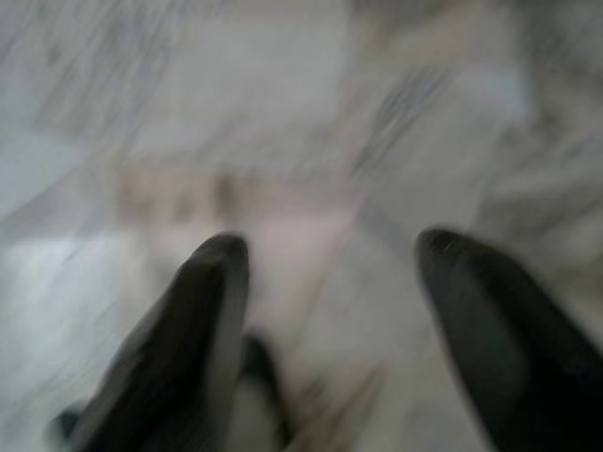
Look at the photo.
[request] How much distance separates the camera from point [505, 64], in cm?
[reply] It's about 85.8cm away.
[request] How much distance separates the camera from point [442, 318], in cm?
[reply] It's about 9.2cm away.
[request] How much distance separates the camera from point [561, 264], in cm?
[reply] It's about 85.4cm away.
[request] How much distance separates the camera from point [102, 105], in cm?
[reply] It's about 71.3cm away.
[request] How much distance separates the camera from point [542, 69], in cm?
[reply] It's about 86.1cm away.
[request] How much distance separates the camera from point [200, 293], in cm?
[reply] It's about 6.7cm away.
